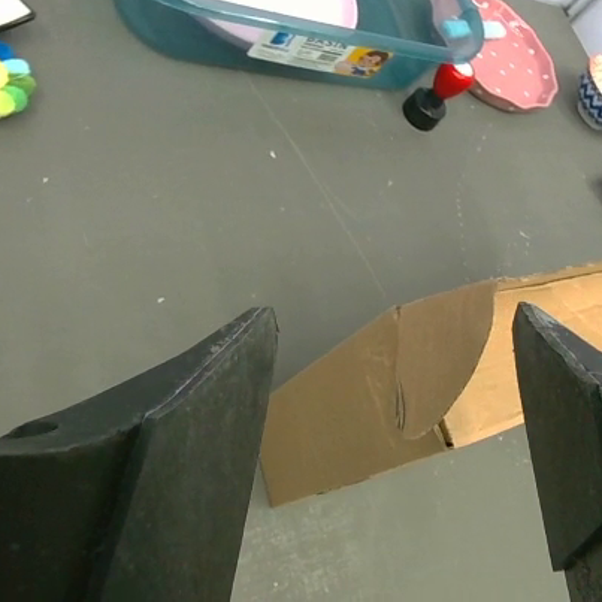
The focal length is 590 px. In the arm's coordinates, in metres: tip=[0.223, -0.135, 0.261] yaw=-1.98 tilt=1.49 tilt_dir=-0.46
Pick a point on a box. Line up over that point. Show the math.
Box: pixel (419, 386)
Going straight down, the gripper lands at: (170, 492)
Error right in the picture ≈ 0.049 m
Error up in the picture ≈ 0.013 m
Picture right, in the arm's axes = (cos(yaw), sin(yaw)) = (cos(-1.98), sin(-1.98)) = (-0.398, -0.917)
Picture up, in the arm's axes = (-sin(yaw), cos(yaw)) = (0.917, -0.398)
Move = error right * picture right + error up * picture up = 0.049 * (-0.398, -0.917) + 0.013 * (0.917, -0.398) = (-0.008, -0.050) m
New position = tip + move = (0.223, -0.135) + (-0.008, -0.050) = (0.215, -0.185) m
Distance to move = sqrt((-0.008)^2 + (-0.050)^2) = 0.051 m
Already lined up (within 0.02 m)? 0.051 >= 0.02, so no
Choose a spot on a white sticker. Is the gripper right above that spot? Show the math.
White sticker: pixel (309, 53)
Going straight down, the gripper lands at: (170, 492)
Error right in the picture ≈ 0.029 m
Error up in the picture ≈ 0.340 m
Picture right, in the arm's axes = (cos(yaw), sin(yaw)) = (cos(-1.98), sin(-1.98)) = (-0.398, -0.917)
Picture up, in the arm's axes = (-sin(yaw), cos(yaw)) = (0.917, -0.398)
Move = error right * picture right + error up * picture up = 0.029 * (-0.398, -0.917) + 0.340 * (0.917, -0.398) = (0.300, -0.162) m
New position = tip + move = (0.223, -0.135) + (0.300, -0.162) = (0.523, -0.297) m
Distance to move = sqrt(0.300^2 + (-0.162)^2) = 0.341 m
Lined up (within 0.02 m)? 0.341 >= 0.02, so no
